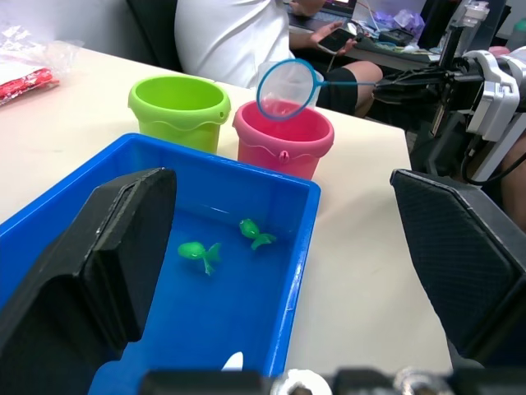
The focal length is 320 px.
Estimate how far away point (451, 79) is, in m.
0.298
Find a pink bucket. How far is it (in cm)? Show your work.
Location: (289, 147)
Edges: (233, 124), (329, 149)
Size in pixels = sqrt((329 - 233)^2 + (149 - 124)^2) = 99 px
True size: about 10.5 cm
Distance from the camera = focal length * true size / size in pixels = 320 * 10.5 / 99 = 33.9 cm
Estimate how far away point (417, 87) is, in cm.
32.1
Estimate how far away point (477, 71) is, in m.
0.296
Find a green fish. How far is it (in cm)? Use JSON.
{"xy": [192, 250], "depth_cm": 27.7}
